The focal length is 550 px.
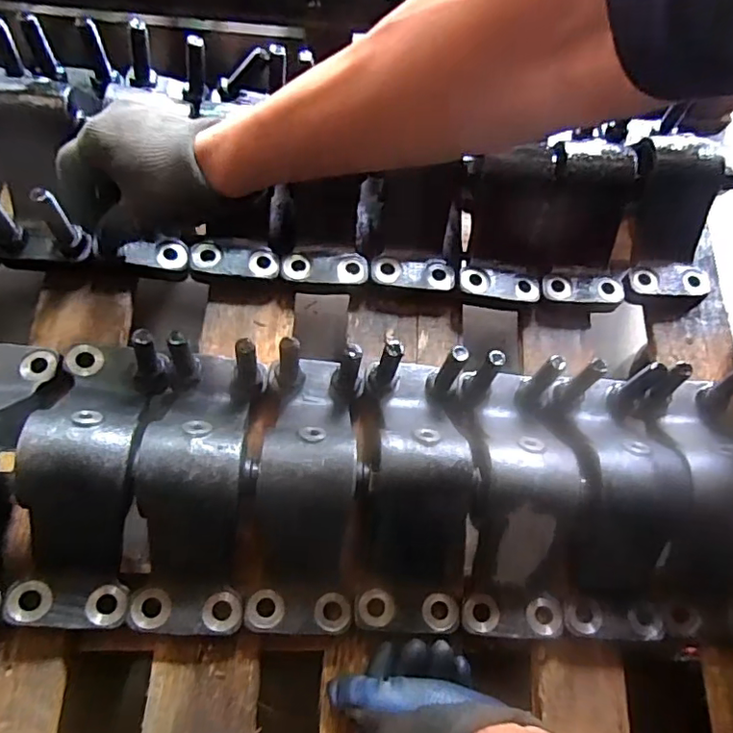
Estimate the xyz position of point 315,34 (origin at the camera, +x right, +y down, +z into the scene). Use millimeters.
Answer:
(-65, -403, 741)

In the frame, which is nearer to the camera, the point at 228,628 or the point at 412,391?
the point at 228,628

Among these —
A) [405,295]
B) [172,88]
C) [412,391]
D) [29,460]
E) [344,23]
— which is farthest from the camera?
[344,23]

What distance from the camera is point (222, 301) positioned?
518 mm

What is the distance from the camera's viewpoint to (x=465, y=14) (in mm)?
307

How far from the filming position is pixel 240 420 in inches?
16.44

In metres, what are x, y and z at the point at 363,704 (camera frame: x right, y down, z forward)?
(-0.002, 0.225, 0.335)

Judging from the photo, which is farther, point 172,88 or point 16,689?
point 172,88

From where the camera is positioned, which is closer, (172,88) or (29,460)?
(29,460)

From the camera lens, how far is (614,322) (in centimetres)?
69.0

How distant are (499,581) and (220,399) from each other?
27.1 centimetres

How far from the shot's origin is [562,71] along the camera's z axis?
304mm

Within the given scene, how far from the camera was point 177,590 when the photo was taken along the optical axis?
38.8 cm

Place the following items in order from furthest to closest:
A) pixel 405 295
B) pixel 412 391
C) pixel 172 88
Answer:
1. pixel 172 88
2. pixel 405 295
3. pixel 412 391

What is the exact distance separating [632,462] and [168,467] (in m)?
0.335

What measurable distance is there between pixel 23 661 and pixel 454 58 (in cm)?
48.0

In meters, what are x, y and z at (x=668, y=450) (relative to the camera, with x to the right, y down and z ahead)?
(0.235, 0.068, 0.423)

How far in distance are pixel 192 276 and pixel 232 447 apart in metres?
0.211

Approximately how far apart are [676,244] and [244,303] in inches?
16.99

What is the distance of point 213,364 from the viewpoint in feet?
1.543

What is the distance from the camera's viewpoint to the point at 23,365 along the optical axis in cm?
44.7

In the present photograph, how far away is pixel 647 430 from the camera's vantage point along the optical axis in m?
0.469

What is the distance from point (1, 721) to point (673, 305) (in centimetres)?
67.5
